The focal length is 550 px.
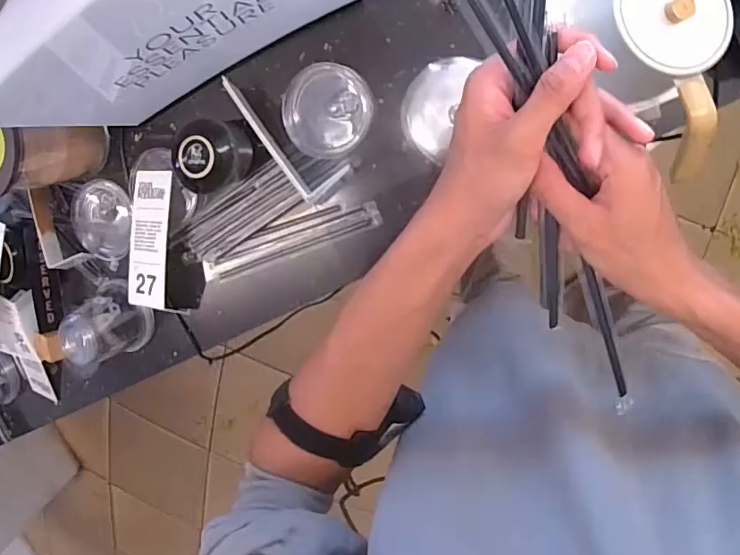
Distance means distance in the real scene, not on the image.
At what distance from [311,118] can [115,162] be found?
27.3 centimetres

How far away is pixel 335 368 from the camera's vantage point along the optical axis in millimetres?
353

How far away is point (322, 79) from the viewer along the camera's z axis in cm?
55.7

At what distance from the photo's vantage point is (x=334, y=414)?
0.362m

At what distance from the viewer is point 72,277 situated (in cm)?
69.0

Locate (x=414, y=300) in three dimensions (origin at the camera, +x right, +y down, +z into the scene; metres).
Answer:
(0.027, 0.014, 0.335)

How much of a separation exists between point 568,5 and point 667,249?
311 mm

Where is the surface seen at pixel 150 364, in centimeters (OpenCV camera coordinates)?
(-30.6, 12.4, 70.8)

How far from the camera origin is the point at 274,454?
37.0 centimetres

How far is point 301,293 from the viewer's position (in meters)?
0.648

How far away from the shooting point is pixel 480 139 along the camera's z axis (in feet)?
0.912

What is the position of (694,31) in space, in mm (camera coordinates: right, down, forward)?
(243, -188, 338)

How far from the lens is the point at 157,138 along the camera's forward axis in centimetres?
61.5

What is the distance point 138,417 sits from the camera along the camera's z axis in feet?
5.706
